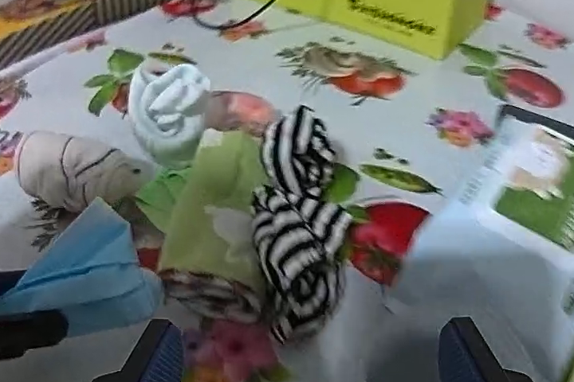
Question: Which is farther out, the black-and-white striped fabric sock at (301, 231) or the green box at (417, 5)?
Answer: That's the green box.

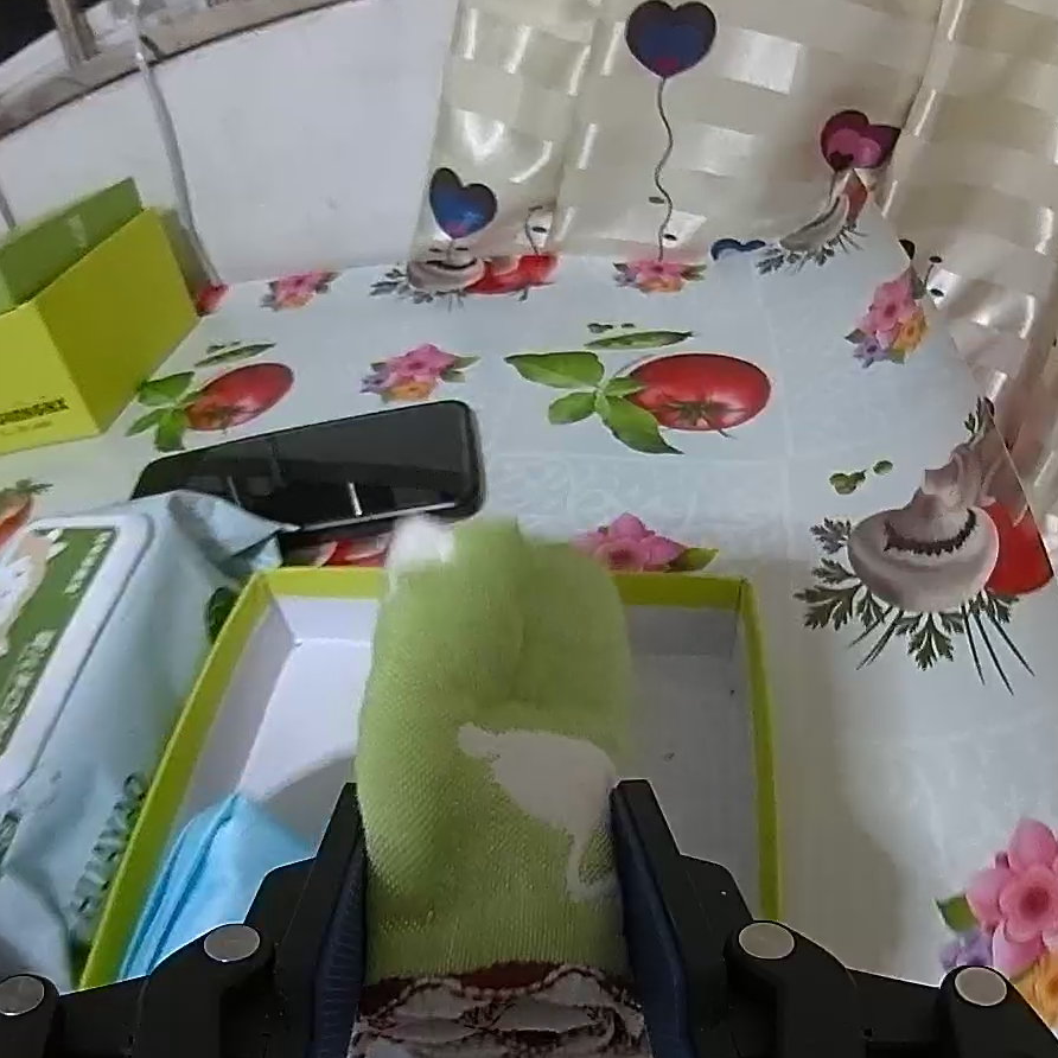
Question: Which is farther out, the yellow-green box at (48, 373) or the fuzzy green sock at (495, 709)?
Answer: That's the yellow-green box.

